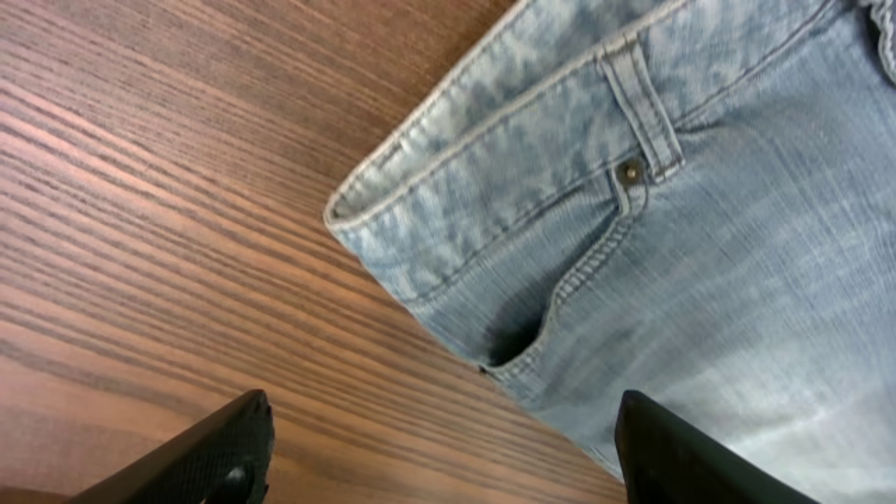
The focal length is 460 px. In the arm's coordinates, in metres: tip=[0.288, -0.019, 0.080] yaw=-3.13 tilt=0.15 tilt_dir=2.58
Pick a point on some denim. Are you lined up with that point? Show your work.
Denim: pixel (618, 214)
Spot straight below the gripper: (419, 237)
Offset right in the image ~ 0.075 m
Offset up in the image ~ 0.003 m
Image right, in the arm's axes = (cos(yaw), sin(yaw)) = (cos(-3.13), sin(-3.13)) = (-1.000, -0.012)
Image up, in the arm's axes = (-sin(yaw), cos(yaw)) = (0.012, -1.000)
Move = offset right * image right + offset up * image up = 0.075 * (-1.000, -0.012) + 0.003 * (0.012, -1.000) = (-0.075, -0.004) m
New position = tip + move = (0.288, -0.019) + (-0.075, -0.004) = (0.213, -0.023) m
Length of the move = sqrt((-0.075)**2 + (-0.004)**2) = 0.075 m
Lined up (within 0.02 m)? 0.075 >= 0.02, so no
